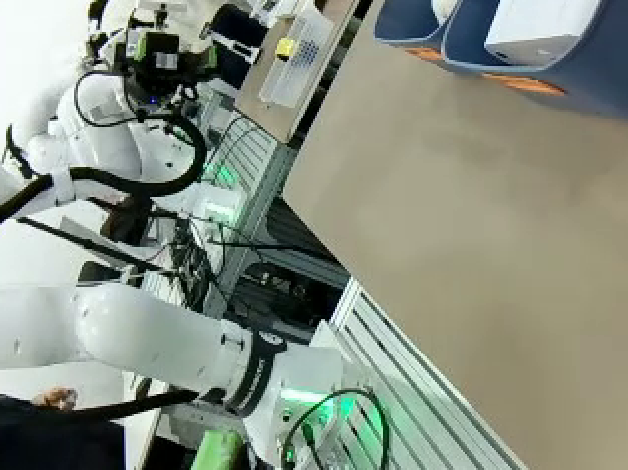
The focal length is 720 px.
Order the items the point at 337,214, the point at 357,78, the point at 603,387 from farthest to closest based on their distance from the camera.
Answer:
the point at 357,78 > the point at 337,214 > the point at 603,387

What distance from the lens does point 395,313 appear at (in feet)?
2.203

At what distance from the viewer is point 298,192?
3.643 ft

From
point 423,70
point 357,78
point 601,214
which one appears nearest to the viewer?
point 601,214

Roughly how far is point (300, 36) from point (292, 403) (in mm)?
1507

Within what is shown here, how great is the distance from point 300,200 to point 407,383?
34.0 centimetres

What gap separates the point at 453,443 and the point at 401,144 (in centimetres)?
34.0

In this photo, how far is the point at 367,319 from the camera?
1085 mm

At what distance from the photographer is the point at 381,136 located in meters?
0.881

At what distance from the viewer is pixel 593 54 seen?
390 mm

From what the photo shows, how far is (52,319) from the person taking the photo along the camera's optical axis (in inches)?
35.82

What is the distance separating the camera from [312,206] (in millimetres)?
1032

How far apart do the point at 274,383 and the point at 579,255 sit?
67.2 centimetres

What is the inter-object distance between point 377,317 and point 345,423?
162 mm

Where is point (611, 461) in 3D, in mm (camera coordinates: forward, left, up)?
(367, -164, -128)

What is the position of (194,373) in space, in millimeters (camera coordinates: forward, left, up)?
(1014, 174, -195)

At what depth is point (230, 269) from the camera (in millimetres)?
2243

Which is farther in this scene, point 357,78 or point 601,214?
point 357,78

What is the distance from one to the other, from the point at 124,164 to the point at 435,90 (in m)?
0.527

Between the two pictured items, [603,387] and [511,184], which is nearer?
[603,387]

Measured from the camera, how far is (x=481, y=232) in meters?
0.585

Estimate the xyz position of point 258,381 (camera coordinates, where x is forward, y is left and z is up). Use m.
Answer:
(1.058, 0.085, -0.215)

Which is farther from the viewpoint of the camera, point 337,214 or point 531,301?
point 337,214
